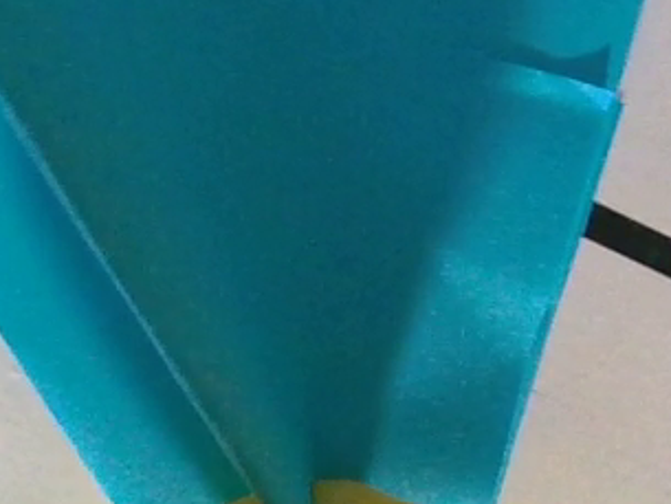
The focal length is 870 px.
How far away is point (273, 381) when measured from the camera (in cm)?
8.9

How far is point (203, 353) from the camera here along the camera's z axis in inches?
3.44

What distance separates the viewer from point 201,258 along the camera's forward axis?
0.086 m

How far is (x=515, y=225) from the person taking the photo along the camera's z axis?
0.089m

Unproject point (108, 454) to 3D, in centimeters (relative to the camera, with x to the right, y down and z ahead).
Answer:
(-2.4, 2.1, 9.1)

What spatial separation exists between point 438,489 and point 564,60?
0.151 ft

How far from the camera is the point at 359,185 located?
8.6 cm

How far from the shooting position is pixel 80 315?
3.38 inches

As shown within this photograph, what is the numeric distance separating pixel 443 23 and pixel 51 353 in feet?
0.168

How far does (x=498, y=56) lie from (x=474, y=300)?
24 millimetres

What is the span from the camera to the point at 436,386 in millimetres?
90

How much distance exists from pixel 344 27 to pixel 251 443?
0.042 m

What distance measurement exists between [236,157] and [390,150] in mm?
15

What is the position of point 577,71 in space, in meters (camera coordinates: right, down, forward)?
(0.024, -0.018, 0.087)

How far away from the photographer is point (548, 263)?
0.092 meters

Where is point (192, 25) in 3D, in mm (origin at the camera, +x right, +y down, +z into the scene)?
(-14, -22, 82)

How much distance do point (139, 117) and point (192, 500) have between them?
0.040 metres

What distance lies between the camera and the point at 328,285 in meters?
0.088
